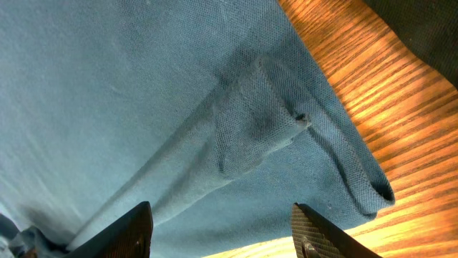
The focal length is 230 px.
The correct sideways move for the gripper to avoid the blue fabric at pixel (172, 110) is to the right.
Horizontal move in the image needed to bring the black garment at pixel (422, 20) to the blue fabric at pixel (172, 110): left.
The way the blue fabric at pixel (172, 110) must go, vertically in the frame, to land at the black garment at pixel (422, 20) is up.
the depth move for the black garment at pixel (422, 20) to reach the blue fabric at pixel (172, 110), relative to the camera, is farther
